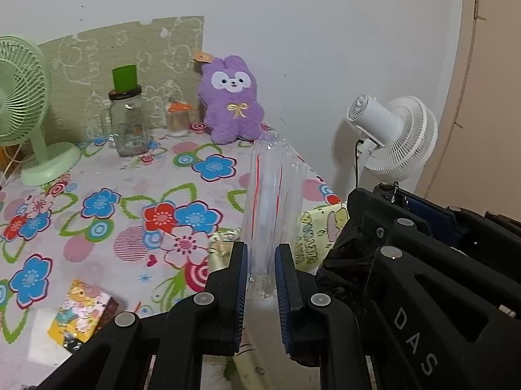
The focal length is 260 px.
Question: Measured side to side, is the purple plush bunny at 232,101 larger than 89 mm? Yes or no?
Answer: Yes.

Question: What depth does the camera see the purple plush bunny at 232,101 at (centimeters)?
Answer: The depth is 53.3 cm.

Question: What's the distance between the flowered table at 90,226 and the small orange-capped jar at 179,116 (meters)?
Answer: Looks like 0.323 m.

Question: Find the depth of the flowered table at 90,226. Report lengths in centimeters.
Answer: About 32.7 cm from the camera.

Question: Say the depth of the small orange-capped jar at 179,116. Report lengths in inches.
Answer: Looks like 21.7 in.

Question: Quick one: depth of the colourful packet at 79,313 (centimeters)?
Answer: Somewhere near 17.2 cm.

